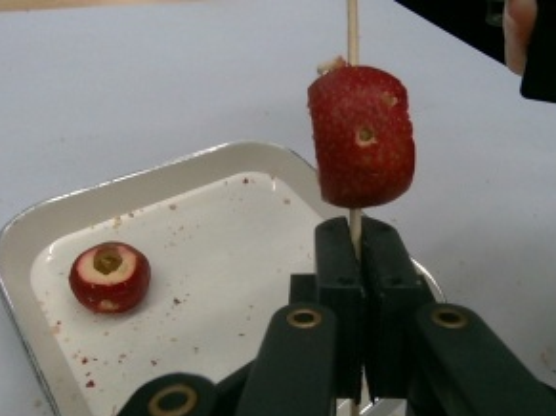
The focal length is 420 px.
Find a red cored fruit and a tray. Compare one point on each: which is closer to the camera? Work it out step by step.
Red cored fruit: at (111, 271), depth: about 16.2 cm
Tray: at (220, 212), depth: about 21.6 cm
Comparison: 16.2 < 21.6
Closer: red cored fruit
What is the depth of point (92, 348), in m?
0.16
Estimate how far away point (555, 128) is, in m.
0.36
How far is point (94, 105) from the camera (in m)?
0.26
